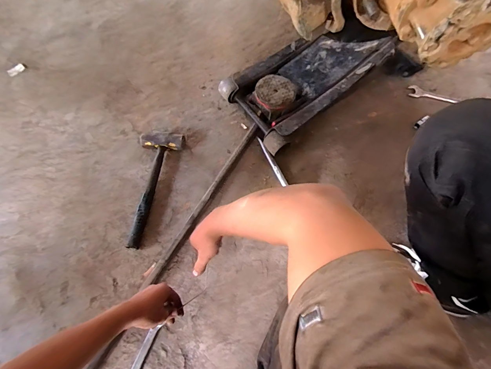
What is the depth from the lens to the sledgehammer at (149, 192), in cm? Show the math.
Edges: (152, 132), (137, 249)
Real size across the line of sight ≈ 29.4 cm
Size in the image = √((152 - 137)² + (249 - 132)²) = 118 px
Focal length ≈ 270 px
Depth = focal length × real size / size in the image = 270 × 29.4 / 118 = 67.3 cm
